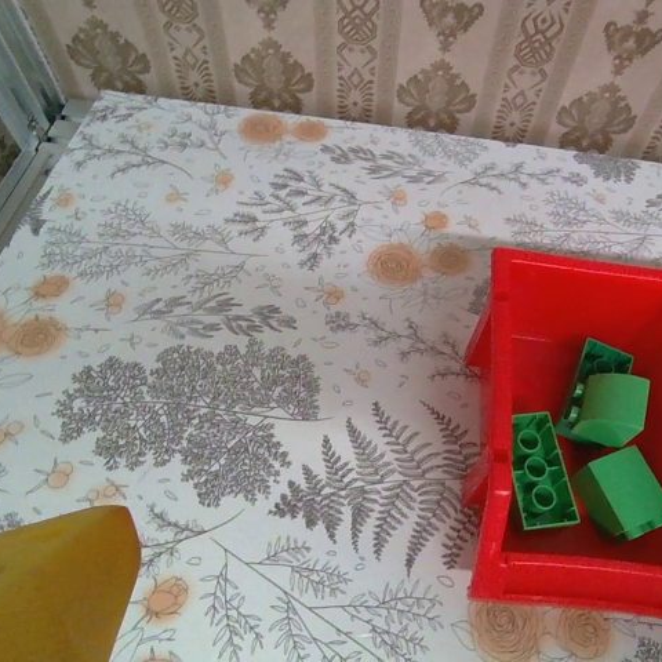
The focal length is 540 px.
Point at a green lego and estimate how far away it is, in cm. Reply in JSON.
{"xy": [628, 504], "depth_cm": 28.3}
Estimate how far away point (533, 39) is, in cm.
41.6
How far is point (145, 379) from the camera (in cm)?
33.3
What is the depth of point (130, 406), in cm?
32.3
